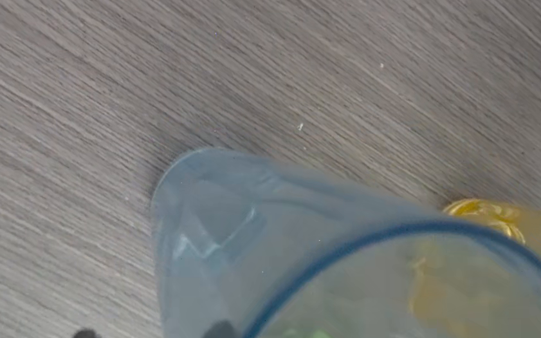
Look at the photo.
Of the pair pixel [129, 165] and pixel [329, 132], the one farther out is pixel [329, 132].
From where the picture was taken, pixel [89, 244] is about 7.9 inches away.
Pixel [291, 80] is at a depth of 9.2 inches.
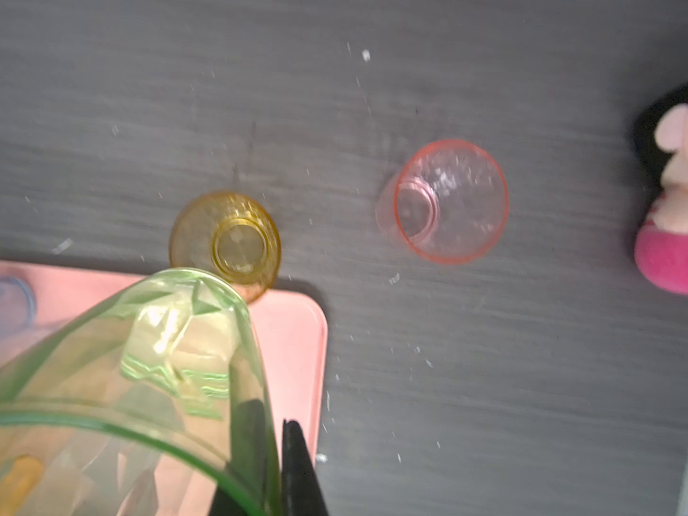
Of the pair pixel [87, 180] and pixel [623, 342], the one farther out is pixel [623, 342].
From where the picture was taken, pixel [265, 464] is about 2.8 inches away.
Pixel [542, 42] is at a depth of 14.0 inches.
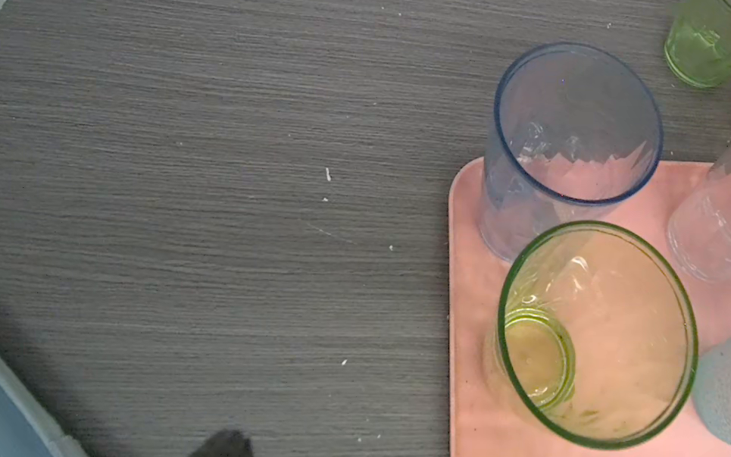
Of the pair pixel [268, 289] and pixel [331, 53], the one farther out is pixel [331, 53].
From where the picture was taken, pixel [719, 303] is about 12.7 inches away.
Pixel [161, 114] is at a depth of 15.6 inches.
